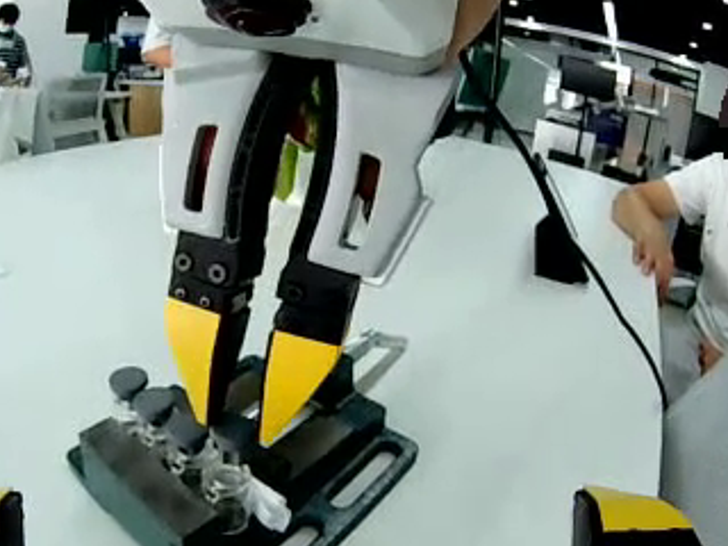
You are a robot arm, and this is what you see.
* **pixel (296, 503) camera range:** 21.3 cm
* **pixel (126, 226) z distance from camera:** 55.2 cm
* **further back: pixel (442, 365) or pixel (556, 26):** pixel (556, 26)
* **pixel (613, 262) depth (from camera):** 67.8 cm
* **depth at pixel (647, 406):** 34.4 cm
* **pixel (558, 135) distance to camera:** 468.5 cm
